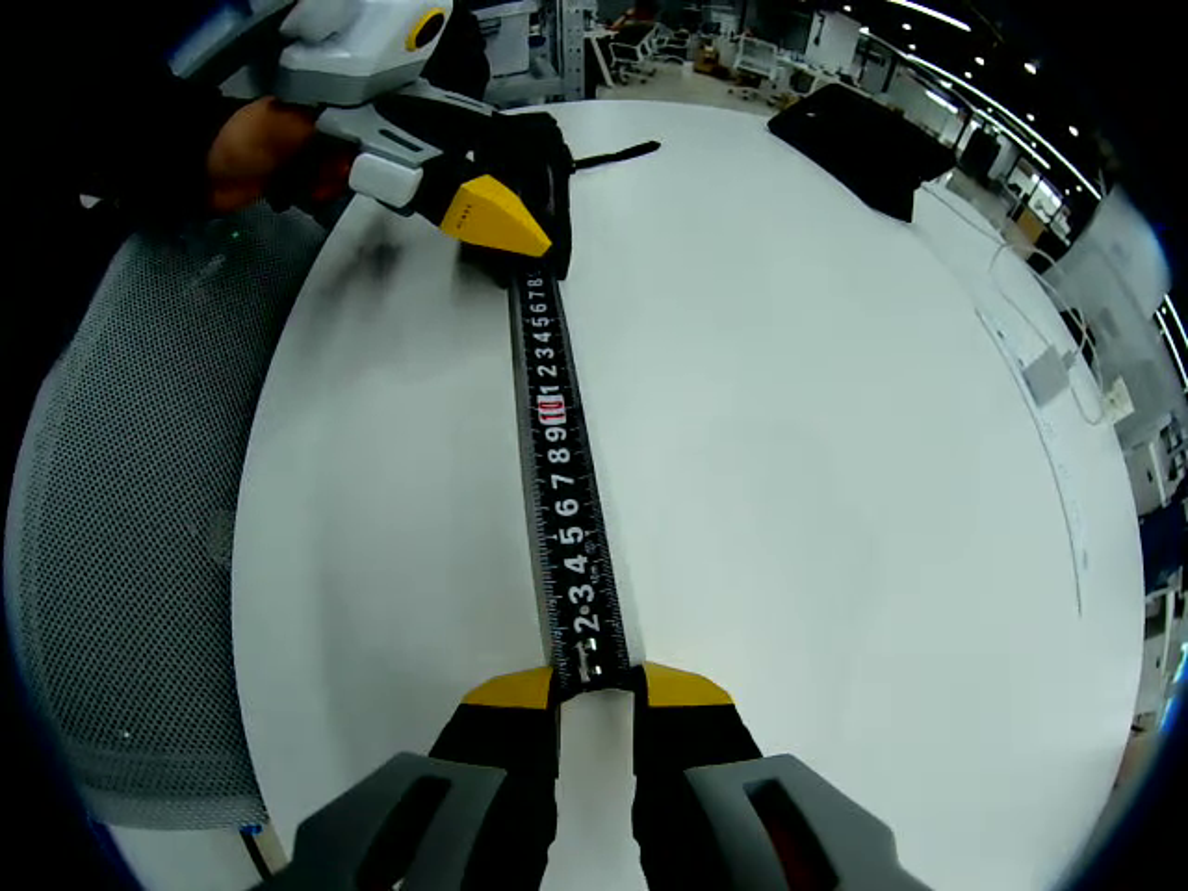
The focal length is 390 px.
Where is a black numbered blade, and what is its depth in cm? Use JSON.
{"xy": [570, 552], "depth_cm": 11.7}
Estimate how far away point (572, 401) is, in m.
0.139
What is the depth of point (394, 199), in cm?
12.3
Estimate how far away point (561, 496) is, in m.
0.124
